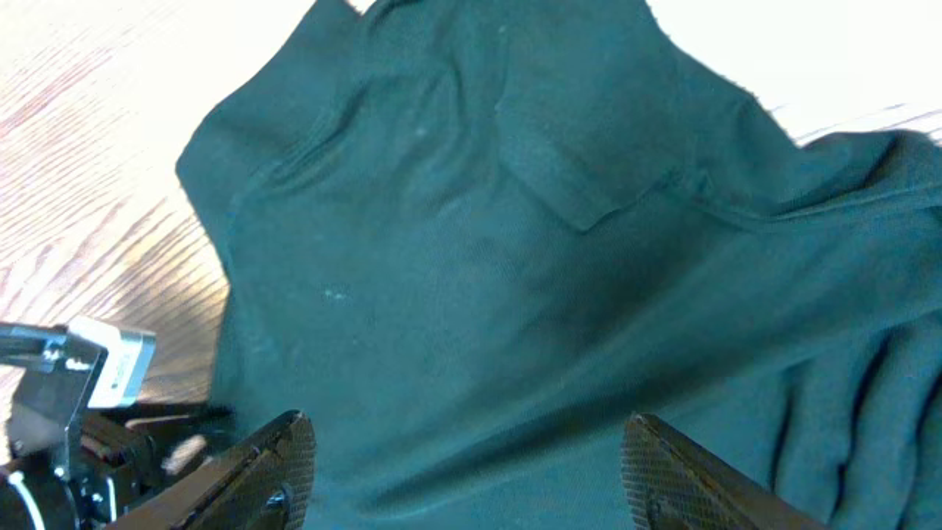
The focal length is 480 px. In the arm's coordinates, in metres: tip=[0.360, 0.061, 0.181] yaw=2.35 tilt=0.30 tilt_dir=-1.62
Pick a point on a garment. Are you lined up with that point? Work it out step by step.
Garment: pixel (545, 249)
Spot straight below the gripper: (536, 258)
Offset right in the image: about 0.005 m
Offset up in the image: about 0.005 m
Image right, in the arm's axes = (cos(yaw), sin(yaw)) = (cos(2.35), sin(2.35)) = (-0.703, 0.711)
Image up, in the arm's axes = (-sin(yaw), cos(yaw)) = (-0.711, -0.703)
Move = offset right * image right + offset up * image up = 0.005 * (-0.703, 0.711) + 0.005 * (-0.711, -0.703) = (-0.007, 0.000) m
New position = tip + move = (0.360, 0.061) + (-0.007, 0.000) = (0.353, 0.061) m
Length of the move = sqrt((-0.007)^2 + 0.000^2) = 0.007 m
Lined up (within 0.02 m)? 0.007 < 0.02, so yes
